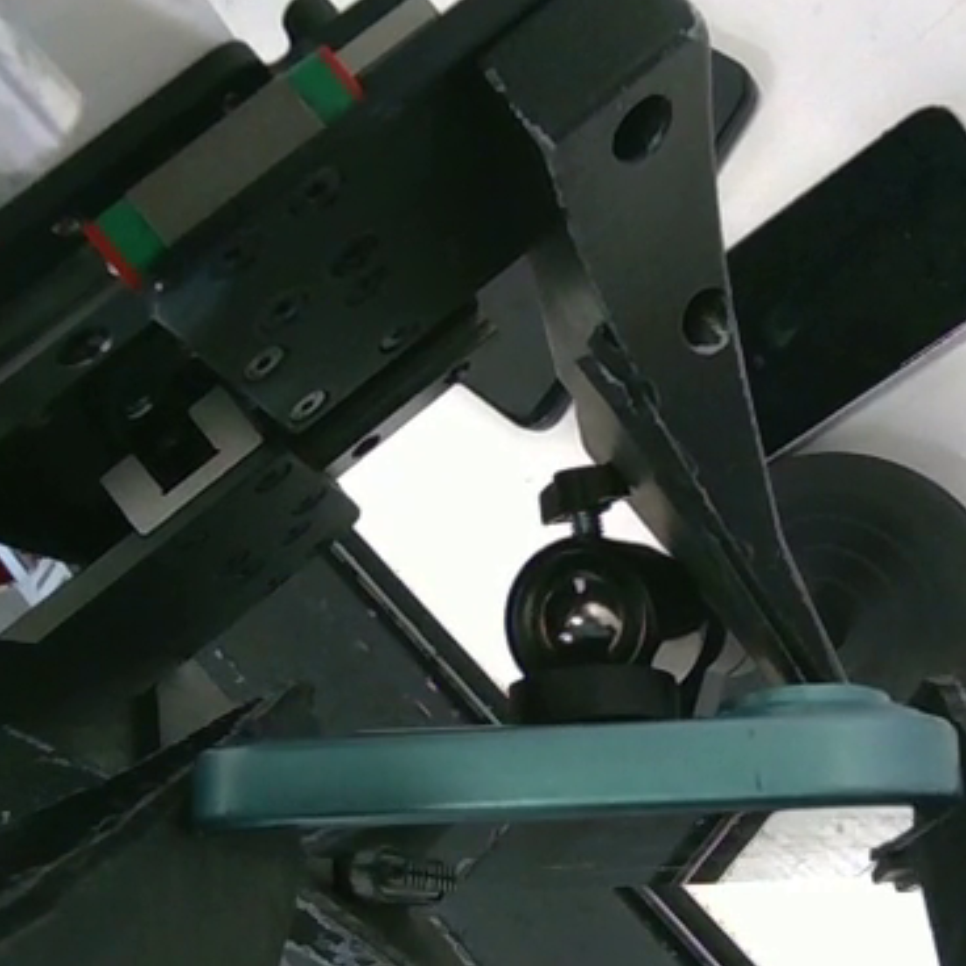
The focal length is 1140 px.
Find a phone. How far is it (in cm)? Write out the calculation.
Position in the image: (899, 253)
Opposite edges: (801, 197), (915, 361)
Size in the image = √((915 - 801)² + (361 - 197)²) = 200 px
True size ≈ 6.8 cm
Distance from the camera = focal length · true size / size in the image = 1140 · 6.8 / 200 = 38.8 cm
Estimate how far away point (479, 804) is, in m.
0.111
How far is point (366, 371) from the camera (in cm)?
15.1
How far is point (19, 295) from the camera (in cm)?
11.4
